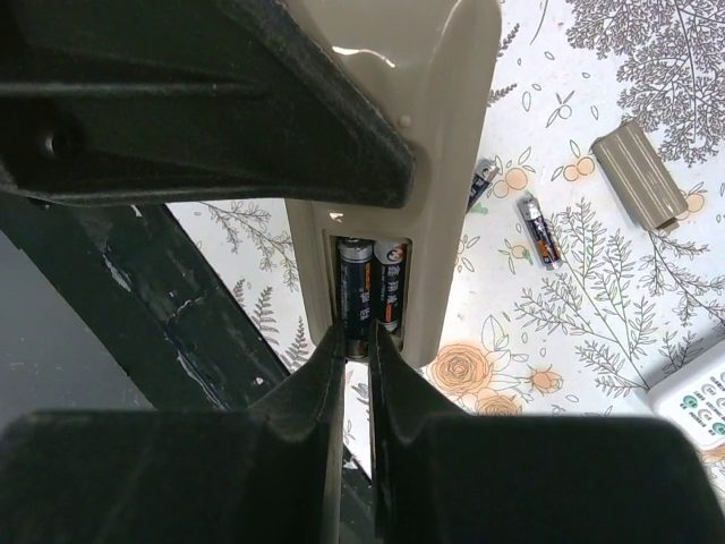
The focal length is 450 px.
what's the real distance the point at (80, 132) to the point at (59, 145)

0.5 centimeters.

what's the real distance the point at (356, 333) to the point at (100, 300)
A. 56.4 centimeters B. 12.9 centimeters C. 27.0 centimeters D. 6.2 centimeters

C. 27.0 centimeters

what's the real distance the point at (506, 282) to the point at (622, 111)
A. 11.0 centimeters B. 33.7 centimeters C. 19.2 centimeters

A. 11.0 centimeters

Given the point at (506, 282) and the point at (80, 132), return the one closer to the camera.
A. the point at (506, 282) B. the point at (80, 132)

B. the point at (80, 132)

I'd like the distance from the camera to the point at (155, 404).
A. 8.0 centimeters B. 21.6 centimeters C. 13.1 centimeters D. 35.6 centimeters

D. 35.6 centimeters

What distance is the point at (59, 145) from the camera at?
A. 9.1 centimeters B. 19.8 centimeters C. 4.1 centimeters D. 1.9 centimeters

A. 9.1 centimeters

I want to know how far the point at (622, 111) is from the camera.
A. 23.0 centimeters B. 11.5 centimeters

A. 23.0 centimeters

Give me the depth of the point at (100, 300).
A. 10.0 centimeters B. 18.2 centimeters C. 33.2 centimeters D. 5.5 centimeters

C. 33.2 centimeters

